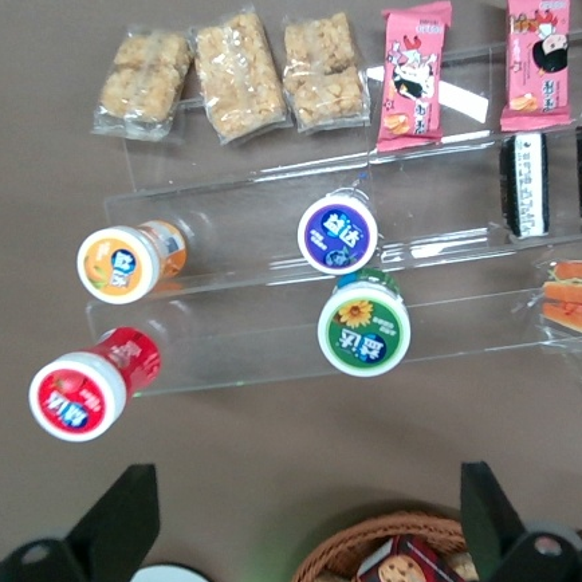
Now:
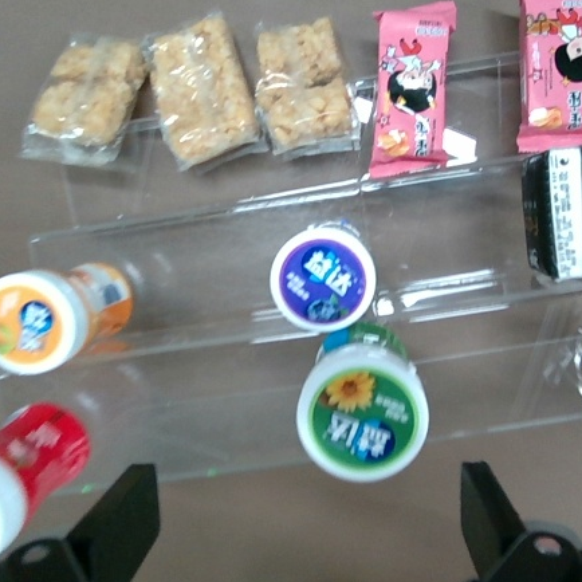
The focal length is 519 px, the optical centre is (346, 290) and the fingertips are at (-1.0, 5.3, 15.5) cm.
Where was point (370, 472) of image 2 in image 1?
[369, 370]
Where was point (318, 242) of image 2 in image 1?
[334, 206]
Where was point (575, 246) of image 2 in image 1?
[534, 211]
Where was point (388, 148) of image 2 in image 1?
[392, 127]
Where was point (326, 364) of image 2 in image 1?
[338, 295]
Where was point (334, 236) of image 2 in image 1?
[346, 202]
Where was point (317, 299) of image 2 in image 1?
[332, 250]
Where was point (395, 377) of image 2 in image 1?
[387, 304]
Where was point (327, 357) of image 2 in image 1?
[340, 291]
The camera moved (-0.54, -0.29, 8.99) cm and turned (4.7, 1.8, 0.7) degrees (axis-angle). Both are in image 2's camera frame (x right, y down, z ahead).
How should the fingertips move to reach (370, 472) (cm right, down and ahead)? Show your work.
Match in image 1: (369, 370)
Lens distortion: small
With the camera's turn undone = (369, 370) rotated by (-4.7, -1.8, -0.7) degrees = (354, 414)
Parallax in y = 414 - 472 = -58 px
Pixels from centre = 414 - 290 = 124 px
Depth = (focal length · move down - pixels from centre · move ahead) / parallax = (519 · (-0.29) - 124 · 8.99) / (-58) = (-150.51 - 1114.76) / (-58) = -1265.27 / (-58) = 21.8 cm
Right of the camera = (x - centre x) · depth / focal length = (370 - 346) · 21.8 / 519 = 1.0 cm
Down from the camera = (y - centre y) · depth / focal length = (472 - 290) · 21.8 / 519 = 7.6 cm
From the fingertips = (right, down, depth) - fingertips = (1.0, 7.6, 21.8) - (-1.0, 5.3, 15.5) = (2.0, 2.3, 6.3) cm
Between the fingers? no
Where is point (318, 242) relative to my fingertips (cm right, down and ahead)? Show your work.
Match in image 1: (334, 206)
Lens distortion: small
With the camera's turn undone = (334, 206) rotated by (-4.7, -1.8, -0.7) degrees = (317, 249)
Parallax in y = 249 - 242 = 7 px, too small to triangulate
Estimated depth ≈ 26.7 cm
Right of the camera = (x - centre x) · depth / focal length = (318 - 346) · 26.7 / 519 = -1.4 cm
Down from the camera = (y - centre y) · depth / focal length = (242 - 290) · 26.7 / 519 = -2.5 cm
From the fingertips = (right, down, depth) - fingertips = (-1.4, -2.5, 26.7) - (-1.0, 5.3, 15.5) = (-0.4, -7.8, 11.2) cm
Between the fingers? no
